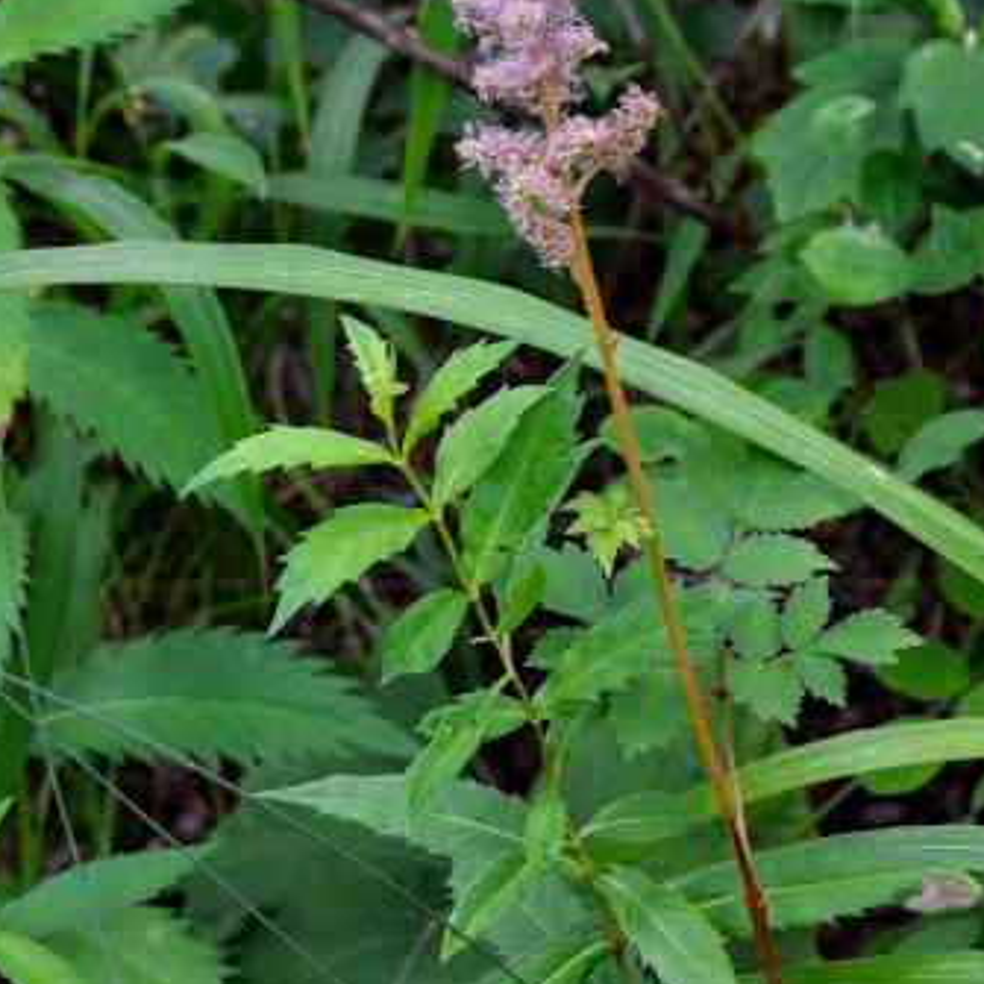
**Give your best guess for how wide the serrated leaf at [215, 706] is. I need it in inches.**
1.3

